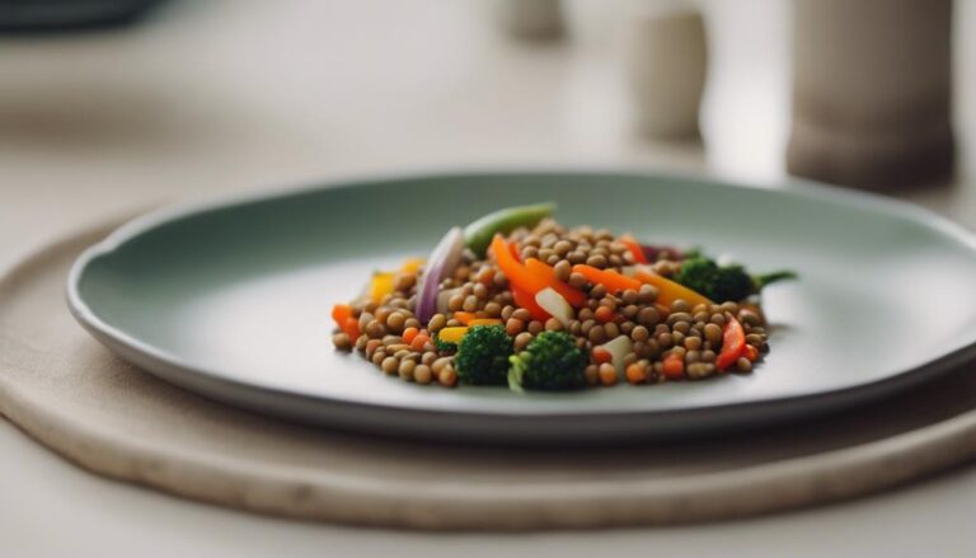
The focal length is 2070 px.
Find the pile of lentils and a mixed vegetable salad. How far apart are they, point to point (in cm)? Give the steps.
Pile of lentils: at (585, 329), depth ≈ 59.2 cm
Mixed vegetable salad: at (557, 310), depth ≈ 59.8 cm
Offset in the image plane ≈ 0.9 cm
Depth offset = 59.8 - 59.2 = 0.6 cm
Straight-line distance = √(offset in the image plane² + depth offset²) = √(0.9² + 0.6²) = 1.1 cm
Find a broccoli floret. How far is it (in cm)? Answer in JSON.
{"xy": [723, 279], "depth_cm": 63.4}
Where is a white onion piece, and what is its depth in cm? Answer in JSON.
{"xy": [437, 272], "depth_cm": 62.8}
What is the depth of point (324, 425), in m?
0.551
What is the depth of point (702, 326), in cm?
59.7
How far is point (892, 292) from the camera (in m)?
0.649
